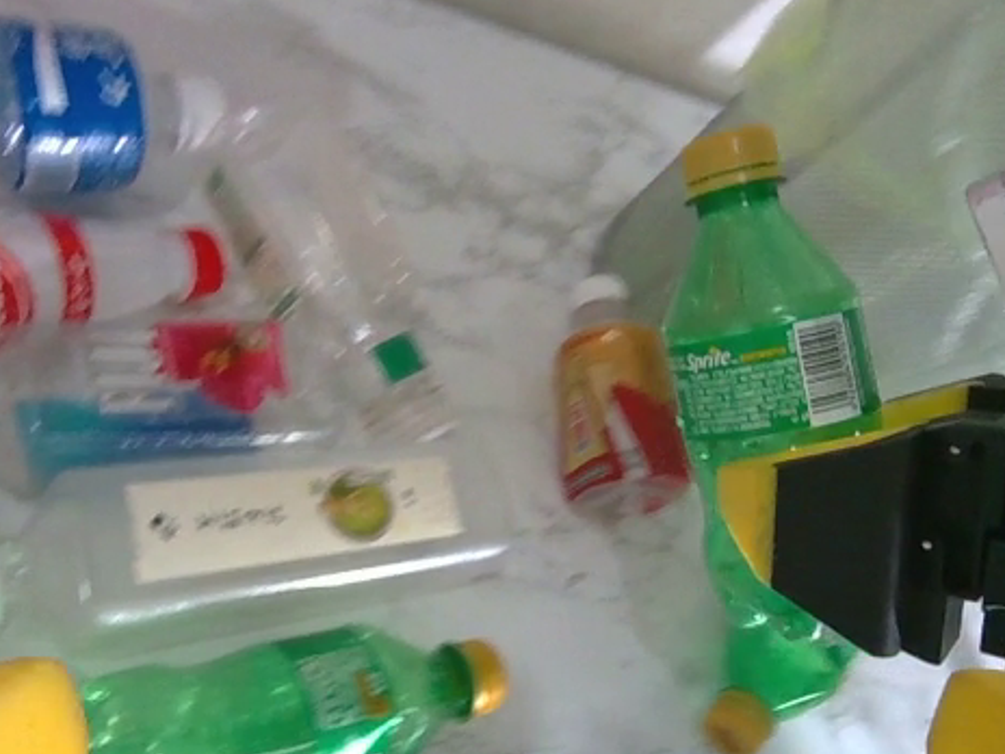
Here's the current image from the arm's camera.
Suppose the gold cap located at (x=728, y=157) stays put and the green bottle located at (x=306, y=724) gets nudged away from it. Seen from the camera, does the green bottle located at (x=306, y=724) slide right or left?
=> Left
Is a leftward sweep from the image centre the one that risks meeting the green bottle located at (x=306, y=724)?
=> Yes
